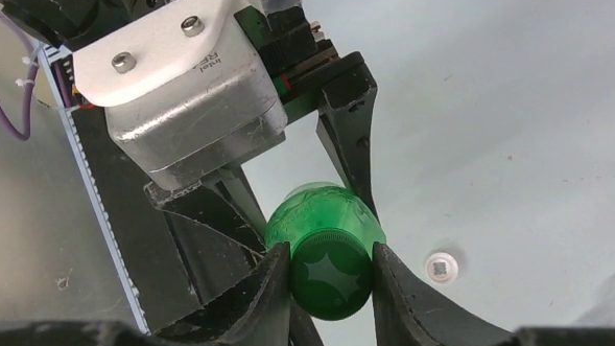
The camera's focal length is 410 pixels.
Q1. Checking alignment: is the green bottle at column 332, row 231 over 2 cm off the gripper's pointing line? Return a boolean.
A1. false

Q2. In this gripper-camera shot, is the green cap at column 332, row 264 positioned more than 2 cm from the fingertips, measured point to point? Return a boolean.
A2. false

